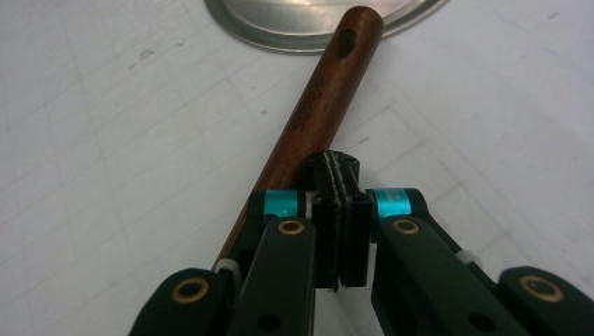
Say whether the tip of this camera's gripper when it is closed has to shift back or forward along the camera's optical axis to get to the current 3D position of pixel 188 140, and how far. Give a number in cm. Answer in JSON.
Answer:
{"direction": "forward", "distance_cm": 2.2}

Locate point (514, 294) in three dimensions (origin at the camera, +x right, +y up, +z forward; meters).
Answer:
(0.036, -0.021, 0.049)

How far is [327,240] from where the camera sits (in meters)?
0.072

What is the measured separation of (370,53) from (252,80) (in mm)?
57

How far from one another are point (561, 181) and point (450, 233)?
3.8 cm

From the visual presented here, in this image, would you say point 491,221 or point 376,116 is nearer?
point 491,221

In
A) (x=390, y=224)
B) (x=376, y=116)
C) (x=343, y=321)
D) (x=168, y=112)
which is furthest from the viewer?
(x=168, y=112)

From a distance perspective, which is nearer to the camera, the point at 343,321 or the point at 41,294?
the point at 343,321

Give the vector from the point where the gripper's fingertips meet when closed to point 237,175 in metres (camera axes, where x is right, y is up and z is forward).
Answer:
(-0.033, 0.003, 0.010)

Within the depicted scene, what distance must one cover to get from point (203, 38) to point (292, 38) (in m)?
0.050

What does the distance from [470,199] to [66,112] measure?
193 mm

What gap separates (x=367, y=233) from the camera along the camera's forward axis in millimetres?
71

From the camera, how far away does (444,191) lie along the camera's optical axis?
0.336 ft

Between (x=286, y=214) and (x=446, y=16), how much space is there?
113 millimetres

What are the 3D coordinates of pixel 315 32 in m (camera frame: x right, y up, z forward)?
(0.009, 0.060, 0.135)

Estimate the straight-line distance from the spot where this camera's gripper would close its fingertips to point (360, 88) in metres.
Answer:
0.044

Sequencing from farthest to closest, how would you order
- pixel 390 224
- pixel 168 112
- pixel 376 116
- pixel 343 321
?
pixel 168 112 > pixel 376 116 > pixel 343 321 > pixel 390 224

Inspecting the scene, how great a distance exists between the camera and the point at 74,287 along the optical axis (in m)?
0.121

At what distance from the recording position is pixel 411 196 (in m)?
0.074

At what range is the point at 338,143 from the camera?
11.8 centimetres

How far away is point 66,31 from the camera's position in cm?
18.7

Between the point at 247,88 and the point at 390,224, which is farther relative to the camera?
the point at 247,88

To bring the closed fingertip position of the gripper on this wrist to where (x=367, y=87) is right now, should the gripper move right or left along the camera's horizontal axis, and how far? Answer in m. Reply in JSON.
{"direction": "right", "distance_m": 0.020}

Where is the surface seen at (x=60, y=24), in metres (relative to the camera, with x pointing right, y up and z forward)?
(-0.149, 0.091, 0.191)

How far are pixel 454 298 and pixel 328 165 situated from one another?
0.048m

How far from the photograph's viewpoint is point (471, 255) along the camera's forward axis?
0.203 feet

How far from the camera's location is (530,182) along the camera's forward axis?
97 millimetres
